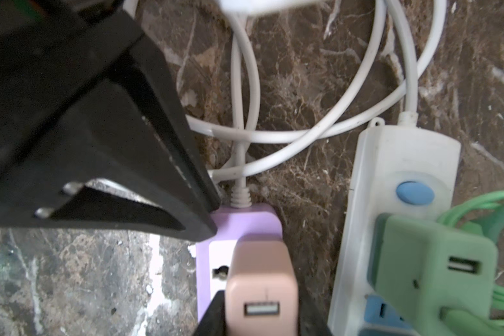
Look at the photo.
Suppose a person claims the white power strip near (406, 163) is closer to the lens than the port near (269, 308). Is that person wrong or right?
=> Wrong.
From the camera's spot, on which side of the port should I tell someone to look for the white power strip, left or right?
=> Right.
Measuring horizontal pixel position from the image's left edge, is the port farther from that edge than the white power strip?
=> No.
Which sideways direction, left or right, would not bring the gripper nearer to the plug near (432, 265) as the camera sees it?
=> Left.
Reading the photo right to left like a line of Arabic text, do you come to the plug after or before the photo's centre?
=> Before.
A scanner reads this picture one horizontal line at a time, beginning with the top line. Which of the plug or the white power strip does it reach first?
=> The white power strip.
